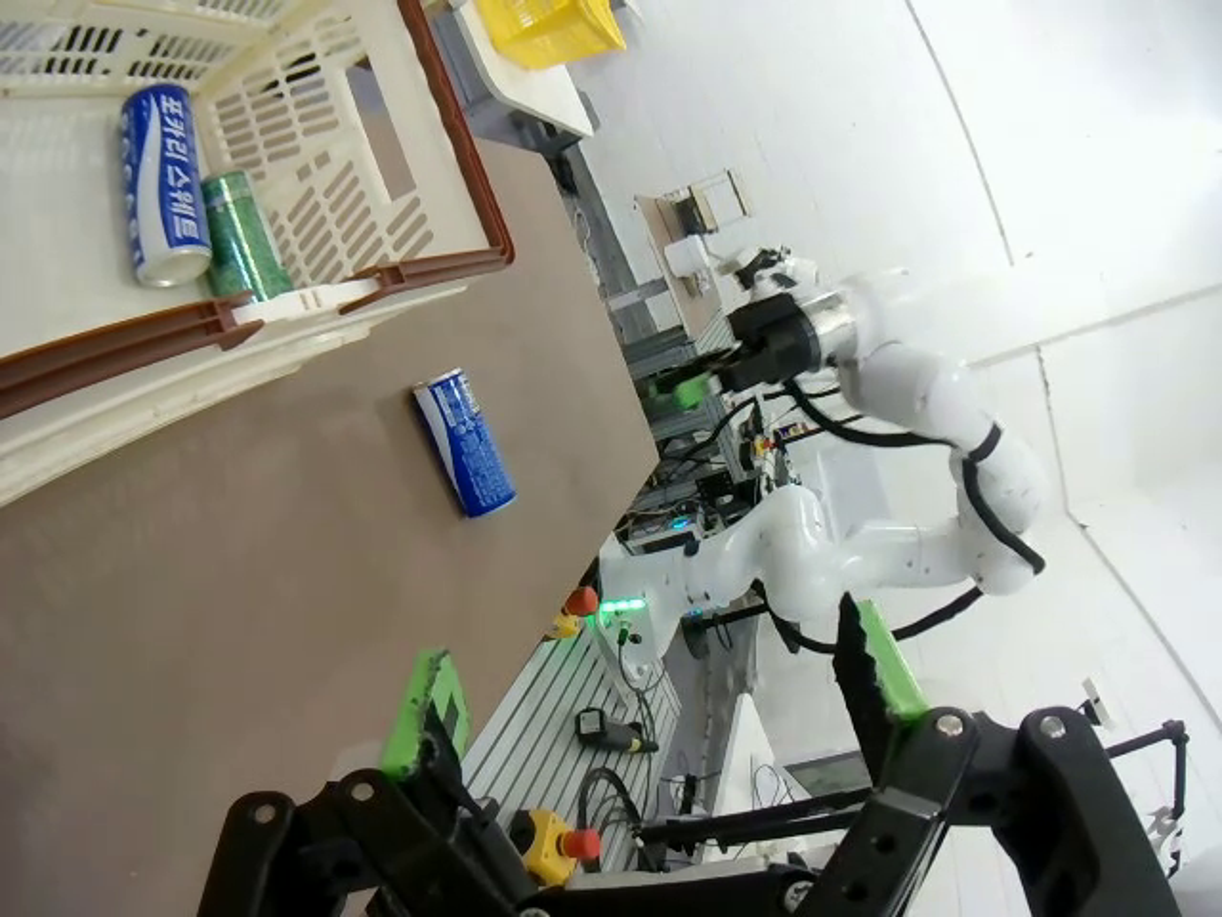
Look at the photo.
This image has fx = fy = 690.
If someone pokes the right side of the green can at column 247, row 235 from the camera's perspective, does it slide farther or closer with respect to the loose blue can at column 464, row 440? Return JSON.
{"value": "farther"}
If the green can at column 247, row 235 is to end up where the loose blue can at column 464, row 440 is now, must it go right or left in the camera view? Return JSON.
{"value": "right"}
